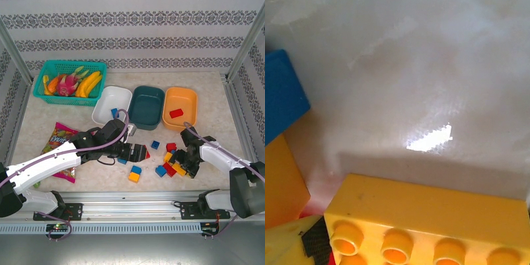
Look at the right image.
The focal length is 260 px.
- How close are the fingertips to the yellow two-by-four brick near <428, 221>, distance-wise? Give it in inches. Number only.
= 0.7
